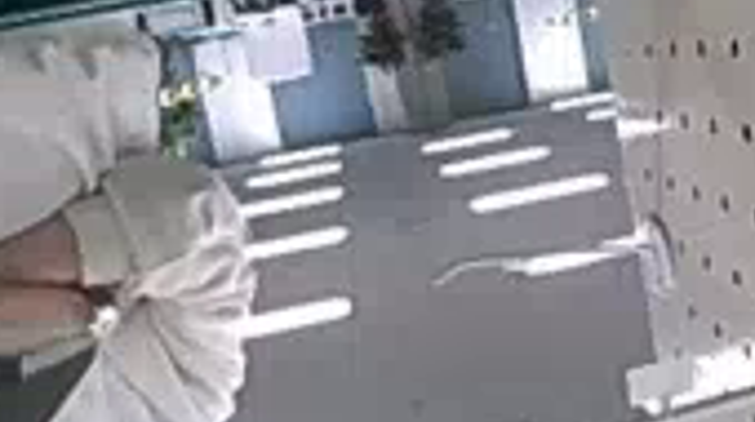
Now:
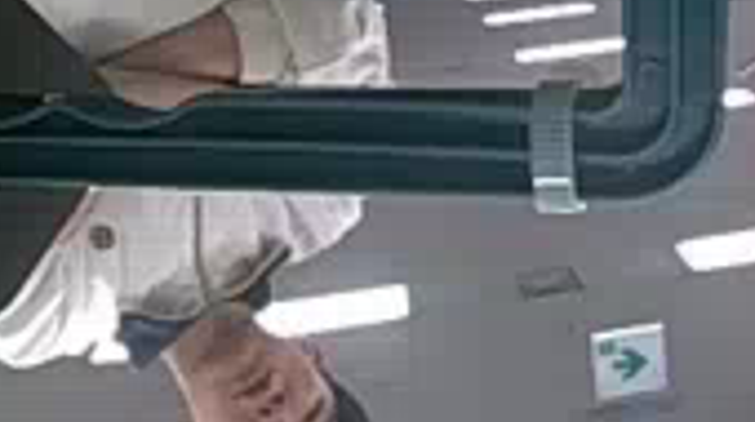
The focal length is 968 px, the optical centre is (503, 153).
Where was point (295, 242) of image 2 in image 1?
out of view
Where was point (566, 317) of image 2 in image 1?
out of view
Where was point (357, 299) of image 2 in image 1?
out of view
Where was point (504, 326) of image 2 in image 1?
out of view
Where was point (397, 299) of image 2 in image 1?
out of view
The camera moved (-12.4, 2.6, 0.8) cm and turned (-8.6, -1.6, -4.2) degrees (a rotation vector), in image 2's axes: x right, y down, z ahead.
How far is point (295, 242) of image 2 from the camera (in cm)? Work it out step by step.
Same point in image 1: out of view, so can't triangulate
Depth ≈ 109.2 cm
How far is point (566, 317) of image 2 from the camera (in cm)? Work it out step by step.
Same point in image 1: out of view, so can't triangulate
Depth ≈ 322.1 cm
